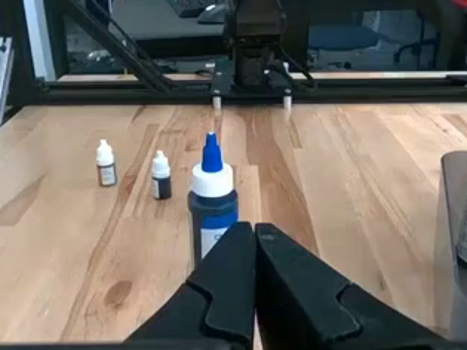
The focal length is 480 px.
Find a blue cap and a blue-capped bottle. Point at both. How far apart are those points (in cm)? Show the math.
Blue cap: pixel (211, 165), depth ≈ 31.3 cm
Blue-capped bottle: pixel (211, 200), depth ≈ 31.4 cm
Offset across the image ≈ 2.3 cm
Depth offset = 31.4 − 31.3 = 0.1 cm
Total distance = √(offset across the image² + depth offset²) = √(2.3² + 0.1²) = 2.3 cm
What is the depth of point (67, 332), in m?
0.318
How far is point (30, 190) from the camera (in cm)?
50.7
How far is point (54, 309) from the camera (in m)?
0.339
